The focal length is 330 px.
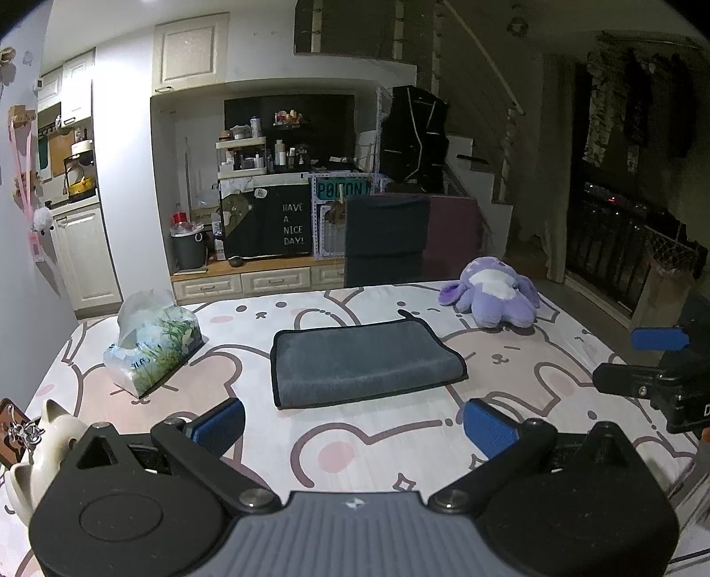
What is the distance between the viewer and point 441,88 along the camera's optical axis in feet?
5.84

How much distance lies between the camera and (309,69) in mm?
1533

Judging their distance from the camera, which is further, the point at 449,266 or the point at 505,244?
the point at 505,244

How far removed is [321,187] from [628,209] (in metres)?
2.49

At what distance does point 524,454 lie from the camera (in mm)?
75

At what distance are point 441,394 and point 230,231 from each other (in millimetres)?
2018

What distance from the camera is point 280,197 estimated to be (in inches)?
80.35

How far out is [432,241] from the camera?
6.862 ft

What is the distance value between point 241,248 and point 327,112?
119.2 centimetres

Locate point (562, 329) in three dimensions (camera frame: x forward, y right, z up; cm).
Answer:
(65.2, 48.0, -1.2)

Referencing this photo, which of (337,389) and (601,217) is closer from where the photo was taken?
(337,389)

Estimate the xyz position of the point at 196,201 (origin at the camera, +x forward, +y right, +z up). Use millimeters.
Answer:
(2224, -1204, 944)

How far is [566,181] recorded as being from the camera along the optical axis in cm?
235.4

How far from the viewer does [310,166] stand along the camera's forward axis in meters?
2.15

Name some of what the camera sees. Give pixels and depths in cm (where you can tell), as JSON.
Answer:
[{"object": "rabbit-print tablecloth", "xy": [377, 444], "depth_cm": 41.1}, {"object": "tissue pack", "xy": [151, 350], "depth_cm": 45.4}, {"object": "white cat figurine", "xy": [40, 448]}, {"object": "dark chair", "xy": [386, 239], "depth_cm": 138.9}, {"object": "purple plush toy", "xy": [492, 297], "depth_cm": 63.6}, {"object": "dark grey towel", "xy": [364, 362], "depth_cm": 53.4}]

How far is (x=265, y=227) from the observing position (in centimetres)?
212.7

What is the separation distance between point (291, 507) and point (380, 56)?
234.4 centimetres

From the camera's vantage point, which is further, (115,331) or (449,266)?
(449,266)
